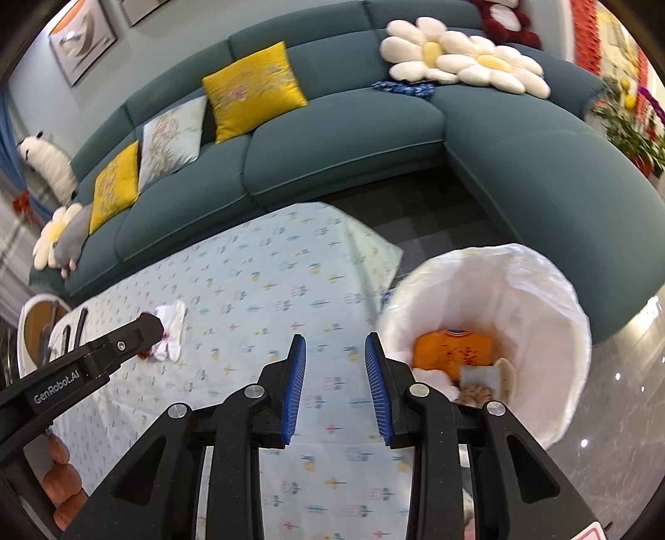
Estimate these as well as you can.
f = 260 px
Give me the depth of pixel column 541, row 244. A rough figure will do. Answer in a sentence.
Answer: The scene depth at pixel column 541, row 244 is 39 centimeters.
Give me the depth of pixel column 330, row 451. A rough figure will do. Answer in a sentence.
Answer: The scene depth at pixel column 330, row 451 is 23 centimeters.
Give me the depth of pixel column 473, row 399. A rough figure will do. Answer in a sentence.
Answer: The scene depth at pixel column 473, row 399 is 33 centimeters.
Give me the depth of pixel column 150, row 209. A rough figure will do. Answer in a sentence.
Answer: The scene depth at pixel column 150, row 209 is 83 centimeters.
